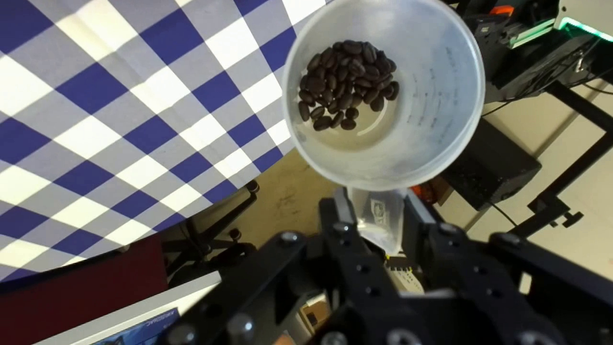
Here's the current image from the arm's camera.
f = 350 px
What's the depth of the surface at (103, 108) in this frame in inches? Just the number.
12.7
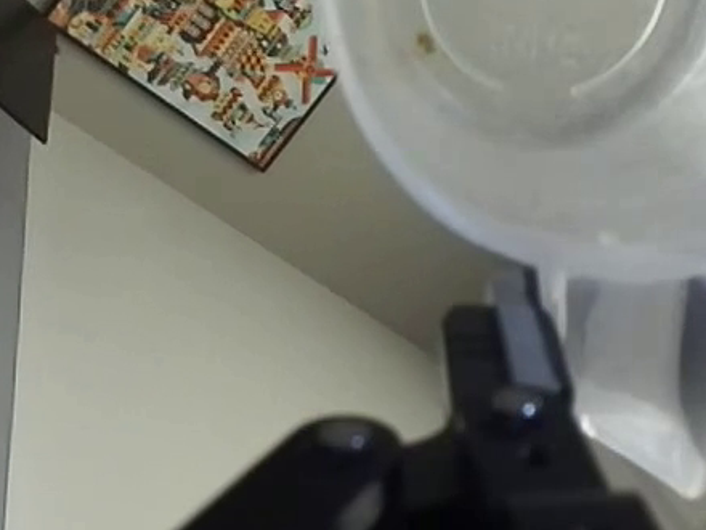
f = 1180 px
What's the depth of the surface at (312, 456) in this frame in inches? Just the number.
4.7
